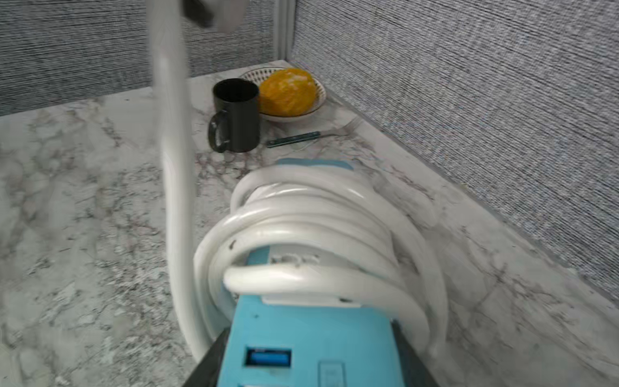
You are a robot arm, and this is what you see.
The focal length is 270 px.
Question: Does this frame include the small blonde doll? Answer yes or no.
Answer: no

Question: Who's closer to the camera, the point at (521, 361) or the point at (487, 151)?
Answer: point at (521, 361)

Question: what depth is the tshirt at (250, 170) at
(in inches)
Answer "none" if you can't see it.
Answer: none

